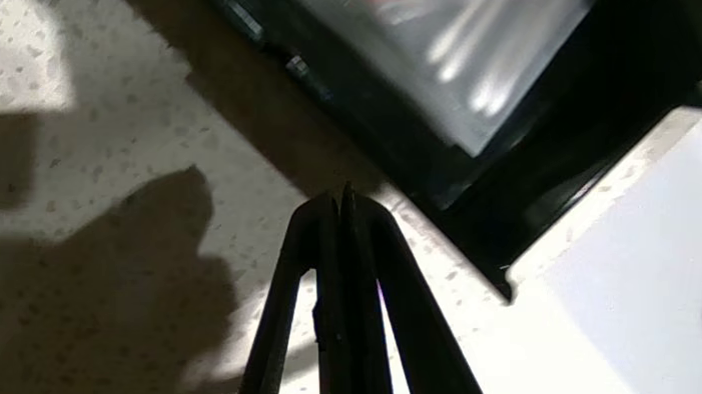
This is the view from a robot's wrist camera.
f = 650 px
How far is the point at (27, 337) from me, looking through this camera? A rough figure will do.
About 8 inches.
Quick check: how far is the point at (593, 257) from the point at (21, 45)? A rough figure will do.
About 13 inches.
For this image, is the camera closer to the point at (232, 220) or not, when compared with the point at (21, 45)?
Nope.
